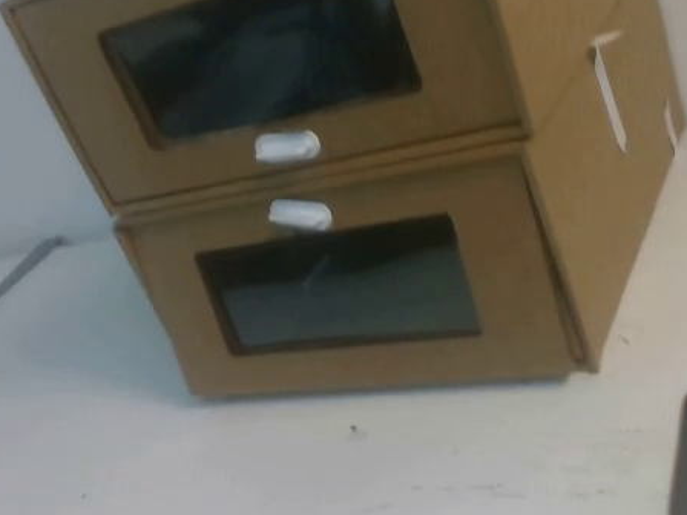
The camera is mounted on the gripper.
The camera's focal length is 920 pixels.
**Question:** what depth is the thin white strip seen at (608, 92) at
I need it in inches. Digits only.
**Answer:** 22.6

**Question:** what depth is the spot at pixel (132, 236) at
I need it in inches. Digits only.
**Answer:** 23.5

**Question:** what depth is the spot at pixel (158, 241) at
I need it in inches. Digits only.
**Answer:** 23.2

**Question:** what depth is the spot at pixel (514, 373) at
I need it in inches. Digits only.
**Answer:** 20.3

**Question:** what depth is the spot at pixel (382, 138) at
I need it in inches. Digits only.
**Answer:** 19.1

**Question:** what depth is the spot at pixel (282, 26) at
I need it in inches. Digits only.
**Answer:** 18.9

